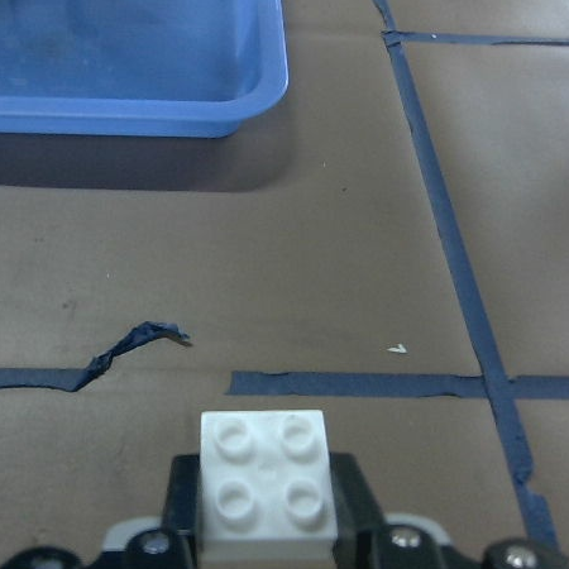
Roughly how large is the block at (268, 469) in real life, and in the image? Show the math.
Real size ≈ 3.4 cm
Edges: (268, 411), (268, 559)
Apparent size = 559 - 411 = 148 px
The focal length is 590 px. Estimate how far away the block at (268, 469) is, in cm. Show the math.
Distance = focal length × real size / apparent size = 590 × 3.4 / 148 = 13.6 cm
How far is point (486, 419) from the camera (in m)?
0.223
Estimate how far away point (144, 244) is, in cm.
26.7
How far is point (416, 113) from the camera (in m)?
0.328
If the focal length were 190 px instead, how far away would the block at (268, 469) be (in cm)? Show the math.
Distance = focal length × real size / apparent size = 190 × 3.4 / 148 = 4.4 cm
